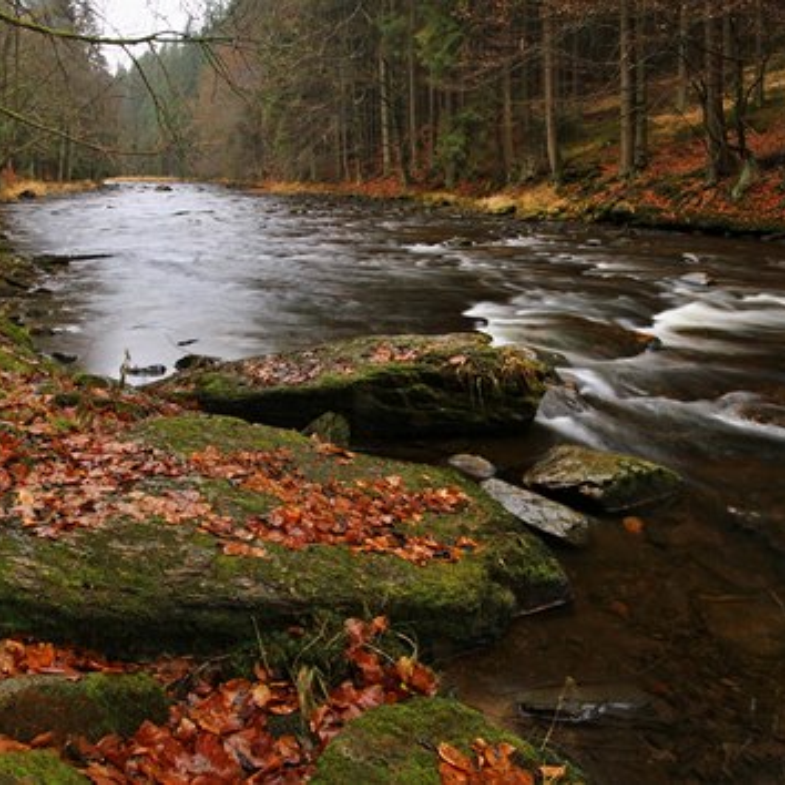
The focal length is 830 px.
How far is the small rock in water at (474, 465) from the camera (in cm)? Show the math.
Edges: (451, 455), (496, 476)
Real span ≈ 38.6 cm
Apparent span = √((496 - 451)² + (476 - 455)²) = 50 px
Distance from the camera = focal length · real span / apparent span = 830 · 38.6 / 50 = 640.8 cm
